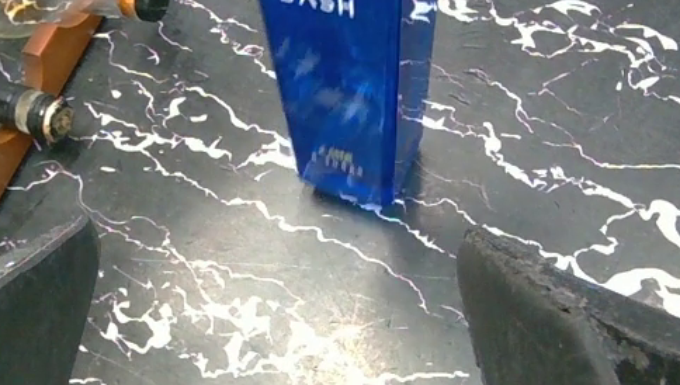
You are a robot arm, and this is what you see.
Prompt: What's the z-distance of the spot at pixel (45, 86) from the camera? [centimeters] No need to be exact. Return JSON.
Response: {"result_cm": 40}

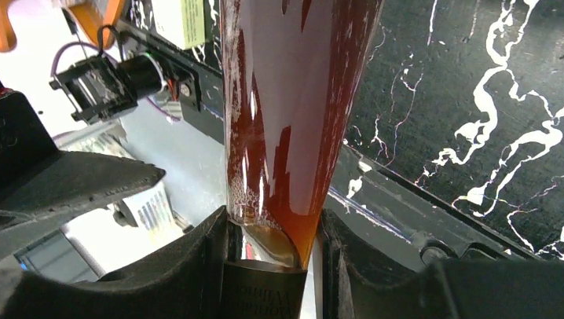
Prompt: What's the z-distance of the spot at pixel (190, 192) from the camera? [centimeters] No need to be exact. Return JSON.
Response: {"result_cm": 78}

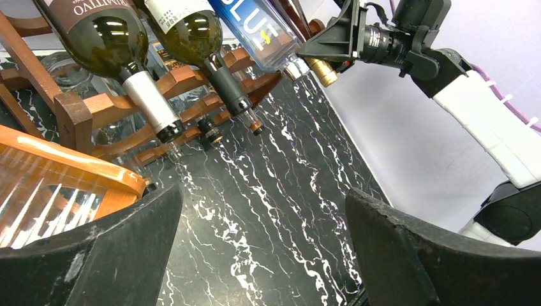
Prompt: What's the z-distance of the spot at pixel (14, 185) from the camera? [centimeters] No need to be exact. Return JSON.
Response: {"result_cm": 17}

